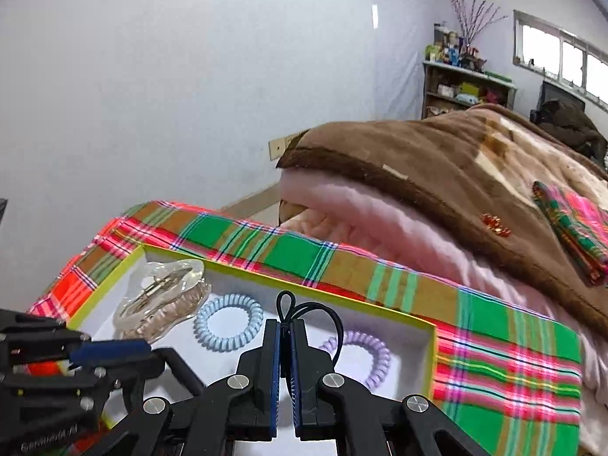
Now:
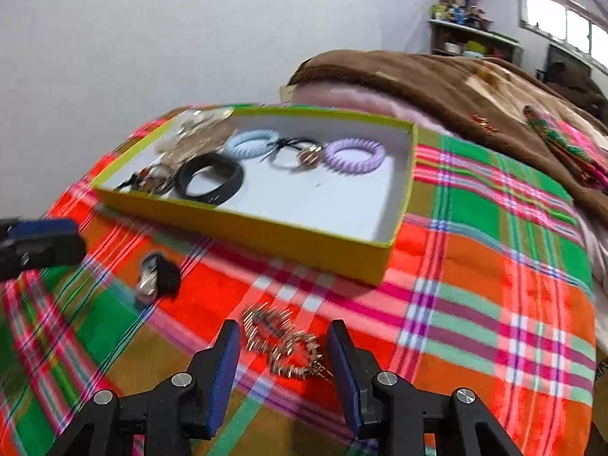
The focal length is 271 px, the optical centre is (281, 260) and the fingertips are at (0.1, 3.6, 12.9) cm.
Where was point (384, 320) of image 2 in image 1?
out of view
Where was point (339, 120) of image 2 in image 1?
[336, 305]
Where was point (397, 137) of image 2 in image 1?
[406, 333]
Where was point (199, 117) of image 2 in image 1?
[163, 272]
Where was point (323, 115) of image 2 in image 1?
[317, 295]
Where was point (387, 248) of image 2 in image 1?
out of view
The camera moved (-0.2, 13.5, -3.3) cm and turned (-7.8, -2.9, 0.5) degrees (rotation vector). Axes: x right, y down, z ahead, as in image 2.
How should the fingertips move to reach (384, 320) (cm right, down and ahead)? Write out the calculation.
Same point in image 1: out of view, so can't triangulate
Estimated depth ≈ 12.5 cm
Right of the camera ≈ 5.1 cm
Down from the camera ≈ 3.0 cm
Offset = (right, down, depth) − fingertips = (5.1, 3.0, 12.5) − (0.1, 3.6, 12.9) = (5.0, -0.6, -0.4) cm
Between the fingers? maybe
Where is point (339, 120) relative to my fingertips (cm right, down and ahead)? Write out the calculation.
Same point in image 1: (336, 305)
Lens distortion: too large to triangulate
Estimated depth ≈ 22.0 cm
Right of the camera ≈ 5.3 cm
Down from the camera ≈ -12.8 cm
Offset = (right, down, depth) − fingertips = (5.3, -12.8, 22.0) − (0.1, 3.6, 12.9) = (5.2, -16.4, 9.1) cm
Between the fingers? no
